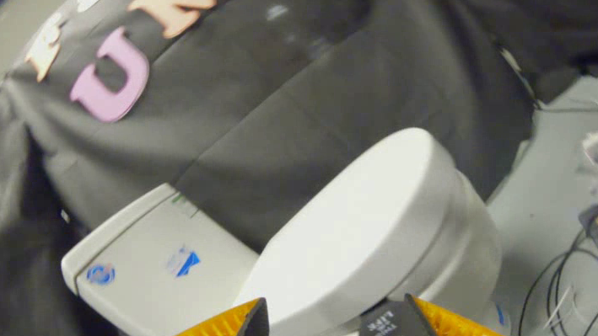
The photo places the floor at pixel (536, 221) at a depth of 46.4 centimeters.
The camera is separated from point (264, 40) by 71.7 centimeters.
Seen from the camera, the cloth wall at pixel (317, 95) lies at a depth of 74.0 centimeters.
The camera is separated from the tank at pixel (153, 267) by 40.3 centimeters.
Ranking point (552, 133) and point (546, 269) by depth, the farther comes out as point (552, 133).
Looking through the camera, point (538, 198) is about 51.1 centimeters away.
